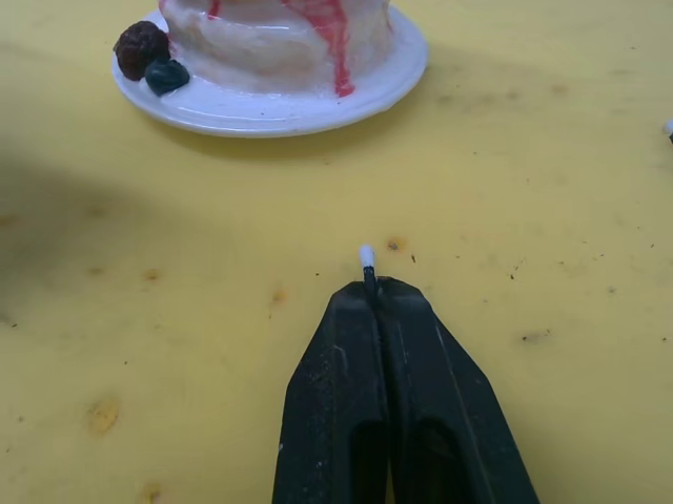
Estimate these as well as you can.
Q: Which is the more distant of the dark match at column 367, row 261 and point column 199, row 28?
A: point column 199, row 28
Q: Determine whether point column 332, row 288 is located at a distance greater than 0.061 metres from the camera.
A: yes
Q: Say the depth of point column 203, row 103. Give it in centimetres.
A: 13.6 centimetres
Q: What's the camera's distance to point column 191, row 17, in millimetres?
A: 128 millimetres
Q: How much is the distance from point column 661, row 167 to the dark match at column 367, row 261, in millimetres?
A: 107 millimetres
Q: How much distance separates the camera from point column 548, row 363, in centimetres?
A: 9.2 centimetres
